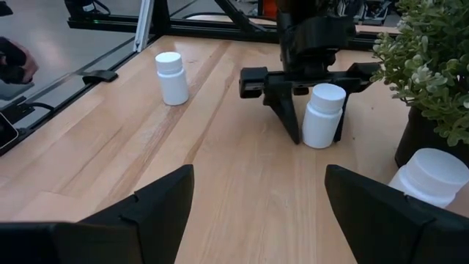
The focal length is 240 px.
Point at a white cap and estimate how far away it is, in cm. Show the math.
Pixel: (327, 97)
Edge pixels: (312, 94), (344, 101)
Apparent span = √((344 − 312)² + (101 − 94)²) = 33 px
Actual span ≈ 3.3 cm
Distance from the camera = focal length × actual span / apparent span = 240 × 3.3 / 33 = 24.0 cm
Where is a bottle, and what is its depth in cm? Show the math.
Pixel: (323, 114)
Edge pixels: (312, 147), (332, 84)
Apparent span = √((332 − 312)² + (147 − 84)²) = 66 px
Actual span ≈ 7.7 cm
Distance from the camera = focal length × actual span / apparent span = 240 × 7.7 / 66 = 28.0 cm
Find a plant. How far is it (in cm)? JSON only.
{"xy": [423, 57], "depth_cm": 17.8}
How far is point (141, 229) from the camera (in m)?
0.06
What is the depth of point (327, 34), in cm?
24.4
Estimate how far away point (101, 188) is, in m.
0.25
